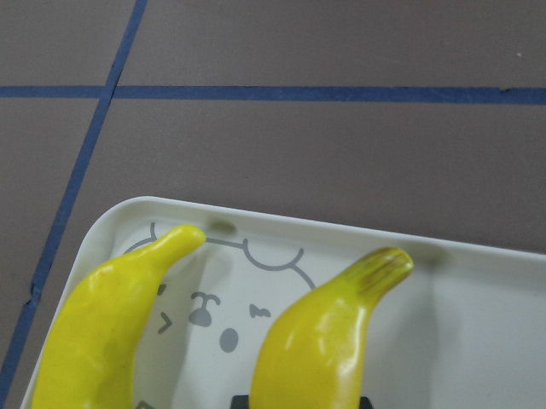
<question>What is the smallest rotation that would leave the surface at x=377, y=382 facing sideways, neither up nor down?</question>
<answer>90°</answer>
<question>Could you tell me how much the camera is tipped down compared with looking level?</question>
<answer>64°</answer>
